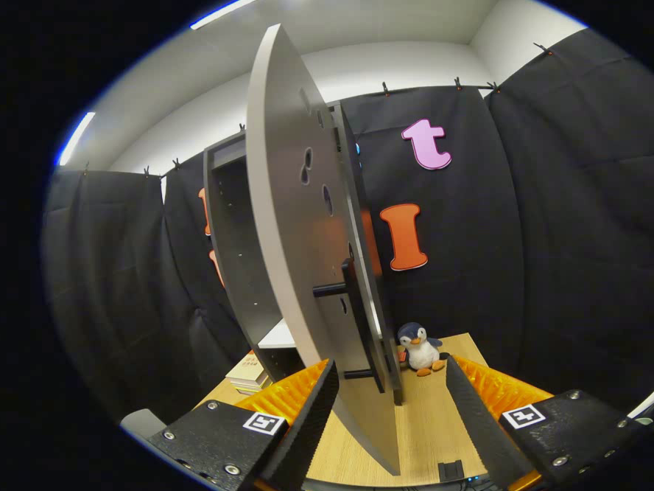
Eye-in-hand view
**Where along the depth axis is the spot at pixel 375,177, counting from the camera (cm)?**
The camera is 97.9 centimetres from the spot at pixel 375,177.

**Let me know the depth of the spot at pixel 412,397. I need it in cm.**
Approximately 56.2 centimetres.

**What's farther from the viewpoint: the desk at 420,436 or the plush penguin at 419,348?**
Looks like the plush penguin.

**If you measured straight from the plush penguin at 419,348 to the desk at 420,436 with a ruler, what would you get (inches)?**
That's roughly 13.8 inches.

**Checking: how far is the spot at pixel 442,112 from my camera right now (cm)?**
Estimated at 87.7 centimetres.

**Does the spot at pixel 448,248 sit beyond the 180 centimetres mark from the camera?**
nope

